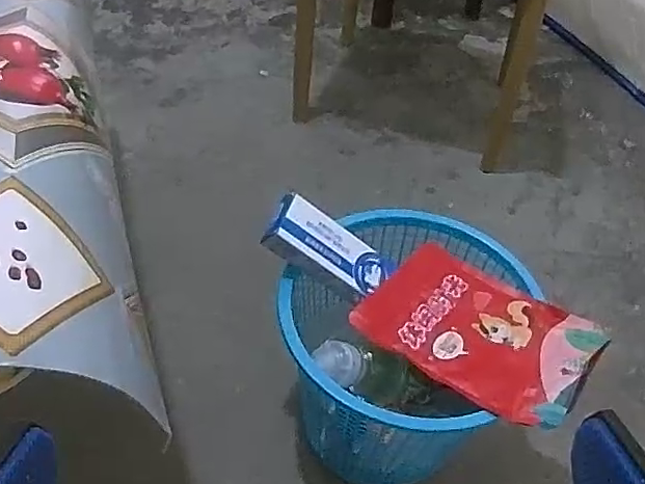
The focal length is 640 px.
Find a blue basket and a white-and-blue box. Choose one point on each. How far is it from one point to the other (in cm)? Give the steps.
Blue basket: at (371, 446), depth ~ 54.9 cm
White-and-blue box: at (302, 235), depth ~ 55.4 cm
Gap across the image ~ 19.7 cm
Depth gap = 55.4 - 54.9 = 0.5 cm
Distance = sqrt(gap across the image**2 + depth gap**2) = sqrt(19.7**2 + 0.5**2) = 19.7 cm
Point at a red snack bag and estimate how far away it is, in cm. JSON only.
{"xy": [492, 343], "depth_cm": 54.1}
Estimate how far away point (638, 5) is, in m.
1.24
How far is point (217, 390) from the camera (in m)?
0.73
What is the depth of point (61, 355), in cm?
19.3
